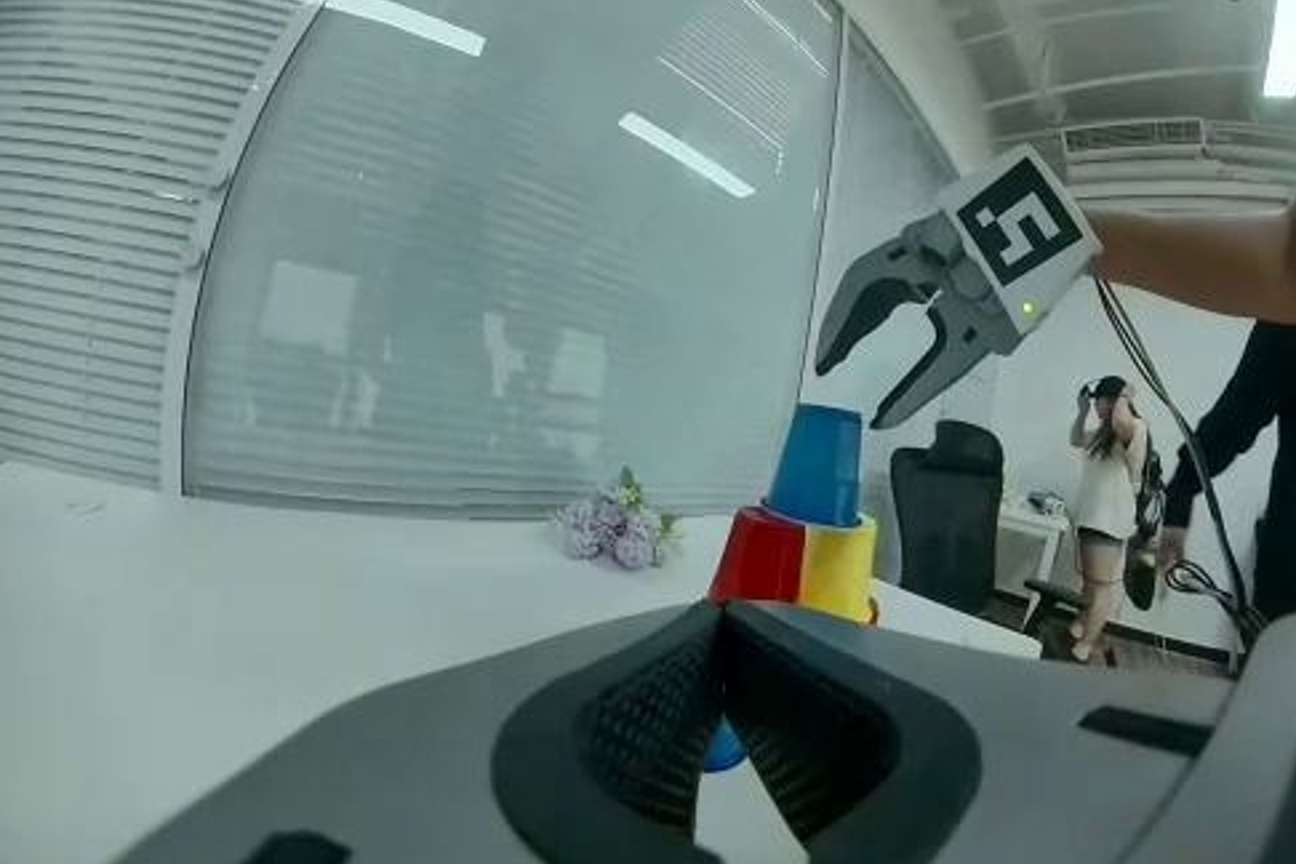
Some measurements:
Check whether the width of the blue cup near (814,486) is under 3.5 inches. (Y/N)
Y
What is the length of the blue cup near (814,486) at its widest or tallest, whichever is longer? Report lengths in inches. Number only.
2.9
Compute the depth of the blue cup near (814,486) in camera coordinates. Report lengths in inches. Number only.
10.1
